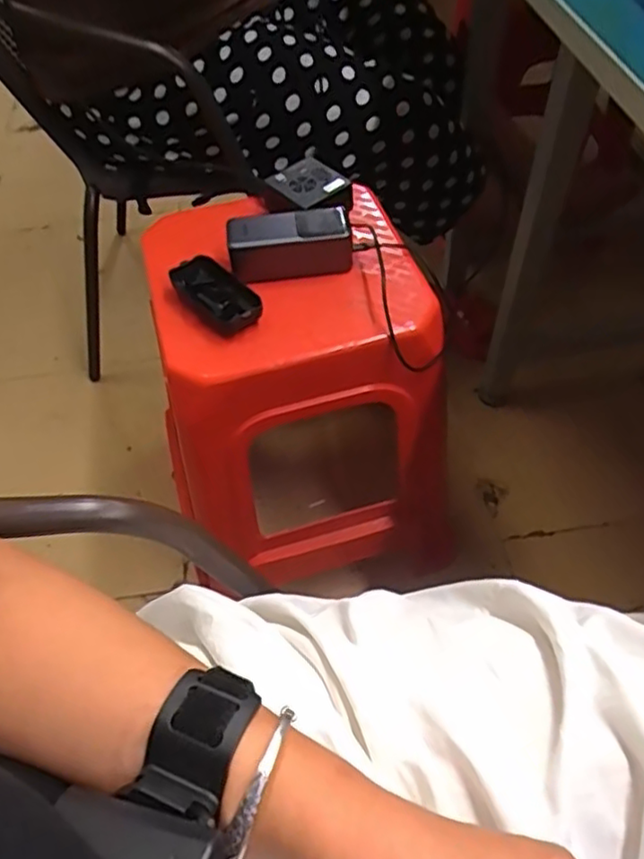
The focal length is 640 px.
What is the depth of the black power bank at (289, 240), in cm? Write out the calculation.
Opposite edges: (228, 253), (351, 238)
Real size ≈ 14.0 cm
Size in the image = √((351 - 228)² + (253 - 238)²) = 124 px
Depth = focal length · real size / size in the image = 640 · 14.0 / 124 = 72.3 cm
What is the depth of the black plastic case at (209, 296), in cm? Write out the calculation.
Opposite edges: (177, 266), (251, 326)
Real size ≈ 10.3 cm
Size in the image = √((251 - 177)² + (326 - 266)²) = 95 px
Depth = focal length · real size / size in the image = 640 · 10.3 / 95 = 69.4 cm
